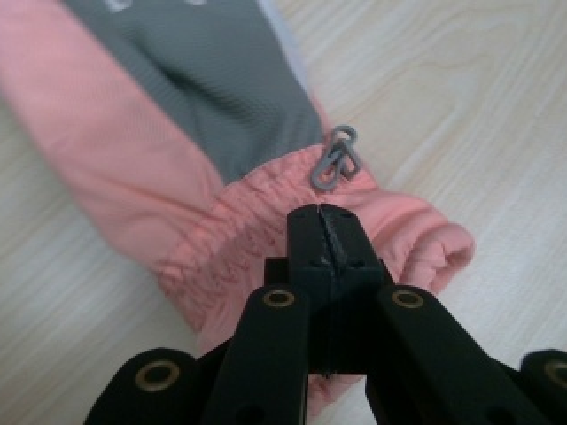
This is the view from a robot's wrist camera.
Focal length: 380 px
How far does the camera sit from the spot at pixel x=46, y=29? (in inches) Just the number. 5.6
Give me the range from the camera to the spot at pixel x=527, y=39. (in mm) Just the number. 181
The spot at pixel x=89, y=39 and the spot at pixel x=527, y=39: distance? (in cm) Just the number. 19.4
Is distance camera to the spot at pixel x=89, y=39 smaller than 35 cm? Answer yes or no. yes
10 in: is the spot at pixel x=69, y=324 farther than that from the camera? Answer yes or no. no
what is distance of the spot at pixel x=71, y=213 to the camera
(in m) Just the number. 0.152
